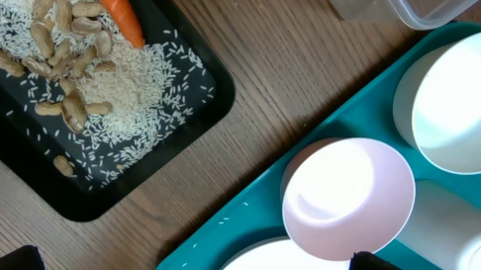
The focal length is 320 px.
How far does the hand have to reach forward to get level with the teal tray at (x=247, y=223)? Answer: 19.7 centimeters
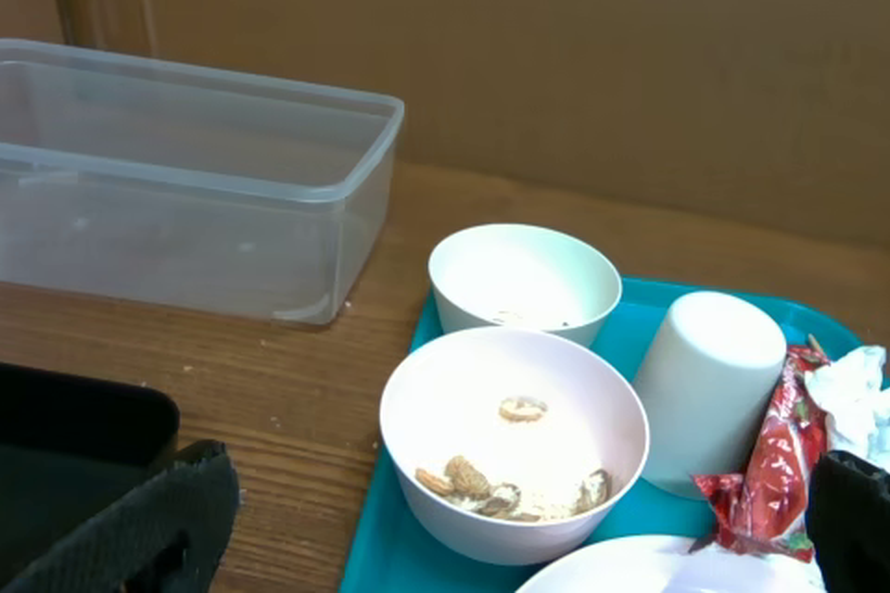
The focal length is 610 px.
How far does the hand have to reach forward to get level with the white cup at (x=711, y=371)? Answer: 15.6 centimeters
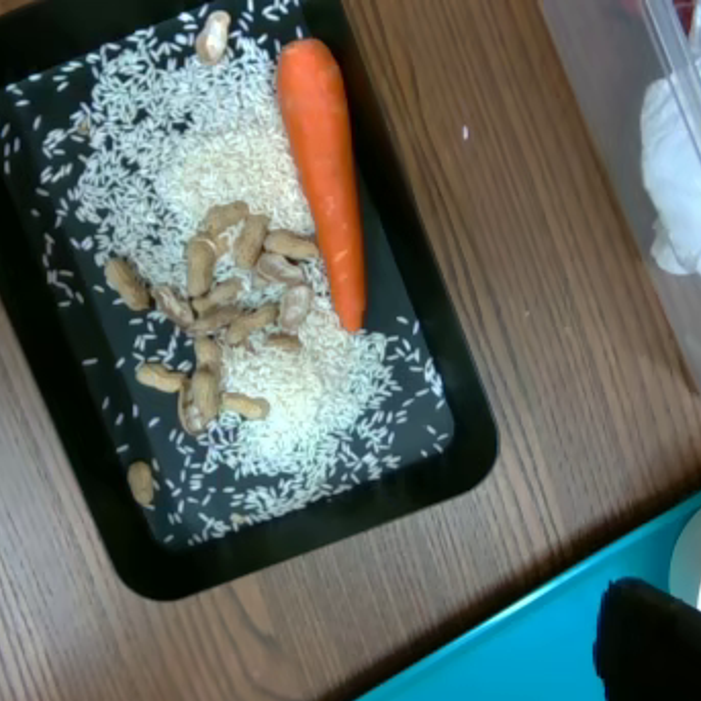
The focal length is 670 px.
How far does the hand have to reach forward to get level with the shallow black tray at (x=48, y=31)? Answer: 28.1 centimeters
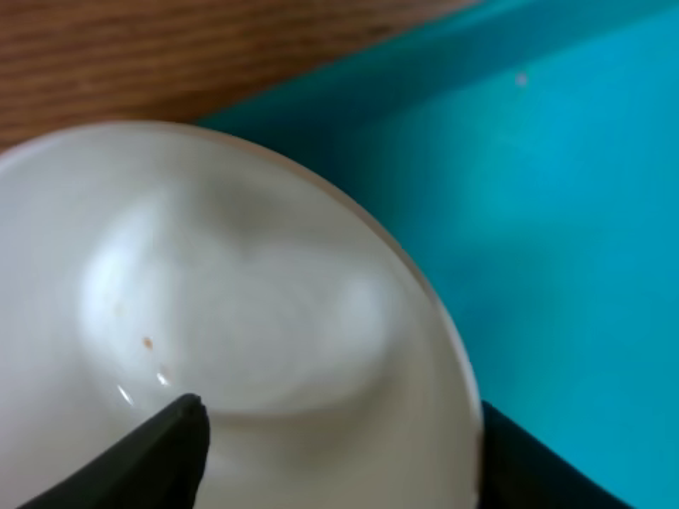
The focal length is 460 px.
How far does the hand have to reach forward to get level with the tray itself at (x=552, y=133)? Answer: 4.1 centimeters
